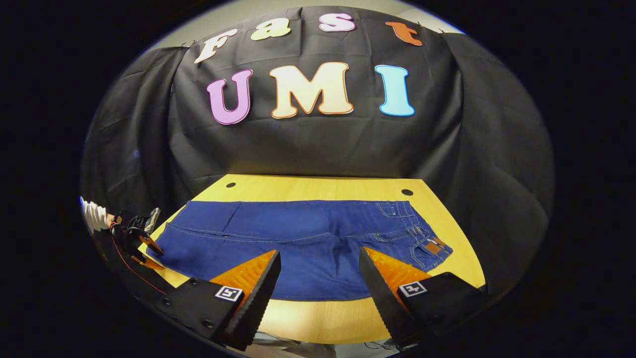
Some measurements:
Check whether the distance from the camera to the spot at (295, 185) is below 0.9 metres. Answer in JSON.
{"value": true}

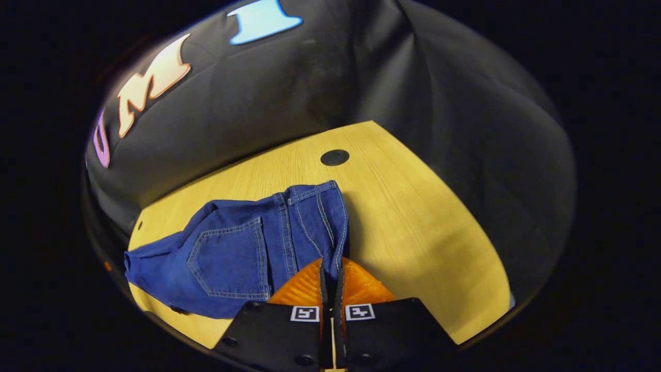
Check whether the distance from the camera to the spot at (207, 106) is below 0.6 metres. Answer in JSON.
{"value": true}

